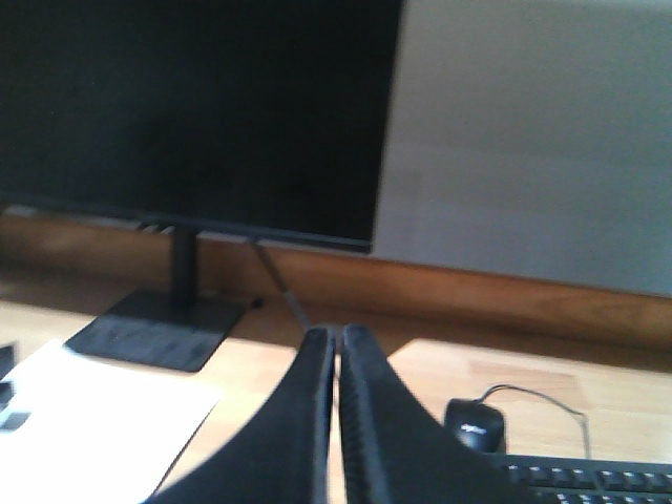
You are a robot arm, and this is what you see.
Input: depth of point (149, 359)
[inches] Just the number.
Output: 24.2
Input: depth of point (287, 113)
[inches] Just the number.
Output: 22.0
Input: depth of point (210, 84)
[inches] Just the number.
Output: 22.2
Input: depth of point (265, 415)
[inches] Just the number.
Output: 3.2
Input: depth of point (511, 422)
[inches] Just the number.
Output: 22.2
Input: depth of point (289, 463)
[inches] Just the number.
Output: 2.6
